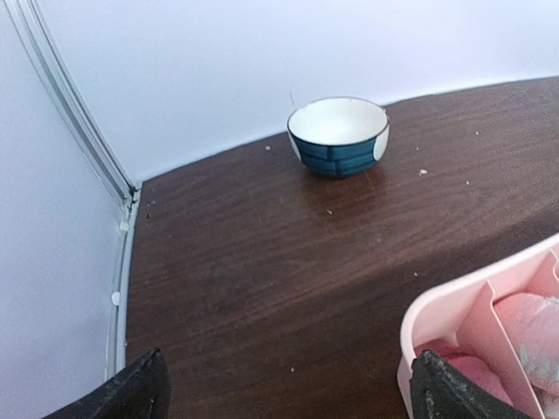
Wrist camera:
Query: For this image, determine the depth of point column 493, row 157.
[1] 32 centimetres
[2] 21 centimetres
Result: 1
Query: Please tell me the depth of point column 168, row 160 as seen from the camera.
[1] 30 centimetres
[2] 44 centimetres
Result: 2
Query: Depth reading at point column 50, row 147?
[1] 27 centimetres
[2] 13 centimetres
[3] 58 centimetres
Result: 1
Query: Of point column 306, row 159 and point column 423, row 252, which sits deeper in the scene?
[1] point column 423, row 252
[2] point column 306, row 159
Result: 2
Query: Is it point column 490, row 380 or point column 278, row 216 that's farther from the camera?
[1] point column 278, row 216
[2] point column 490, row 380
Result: 1
